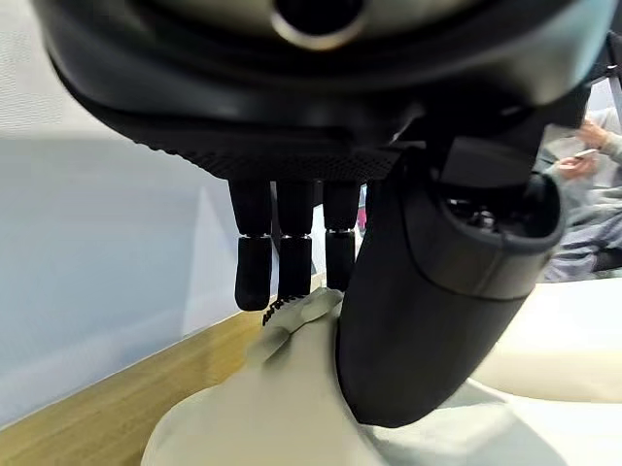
depth of point (183, 116)

The depth is 0.057 metres.

What's the range from the camera to point (528, 186)?

About 0.055 metres from the camera.

Depth of point (585, 359) from the viewer?

Around 0.147 metres.

I want the depth gap: how far behind point (301, 116) is point (238, 182)?

Approximately 0.069 metres.

